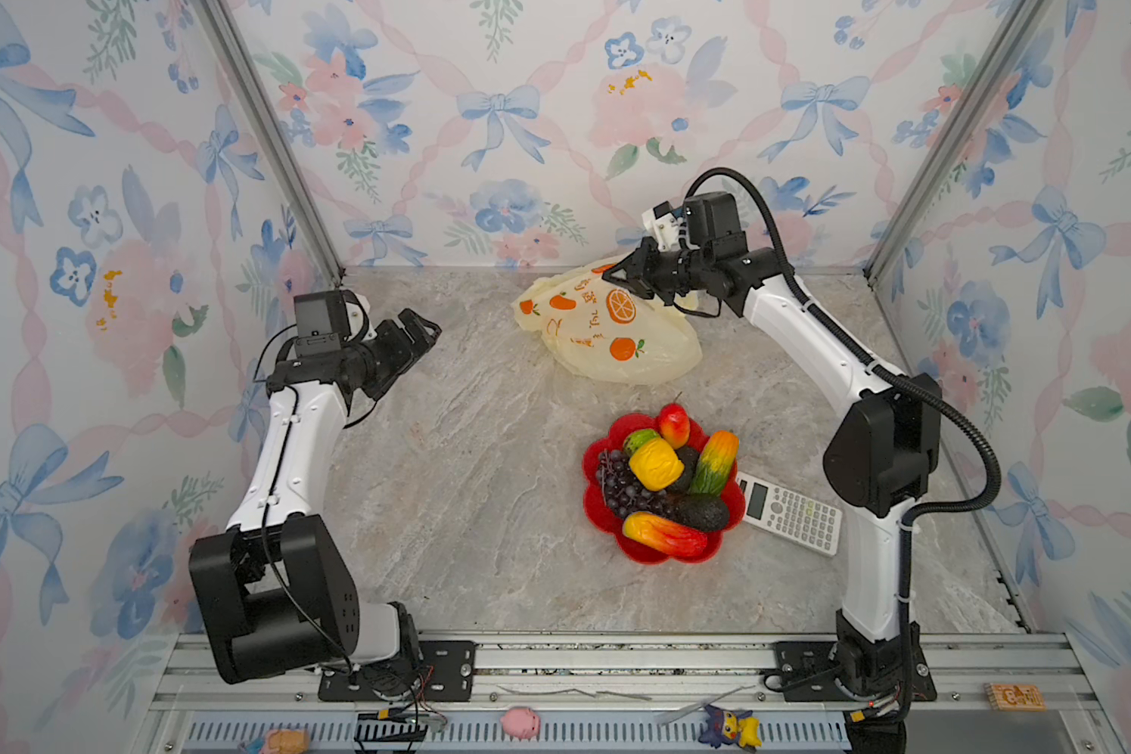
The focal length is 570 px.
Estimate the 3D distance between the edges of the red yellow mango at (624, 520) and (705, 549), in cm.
12.2
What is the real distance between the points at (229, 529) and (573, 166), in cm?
84.9
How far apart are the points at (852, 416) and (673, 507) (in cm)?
38.7
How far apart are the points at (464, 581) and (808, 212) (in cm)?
96.2
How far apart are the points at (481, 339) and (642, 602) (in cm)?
56.4
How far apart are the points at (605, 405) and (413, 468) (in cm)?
35.1
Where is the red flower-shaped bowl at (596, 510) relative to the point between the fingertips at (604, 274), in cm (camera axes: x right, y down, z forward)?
-1.2, 36.3, -1.4
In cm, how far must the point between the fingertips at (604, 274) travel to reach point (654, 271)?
10.7
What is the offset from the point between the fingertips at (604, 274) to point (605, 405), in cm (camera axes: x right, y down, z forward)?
1.1, 22.5, 15.4
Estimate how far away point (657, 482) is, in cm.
83.6
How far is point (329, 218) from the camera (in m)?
1.171
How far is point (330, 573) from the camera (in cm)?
42.7
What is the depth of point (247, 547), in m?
0.437
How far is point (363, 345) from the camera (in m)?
0.734
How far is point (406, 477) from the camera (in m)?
0.938
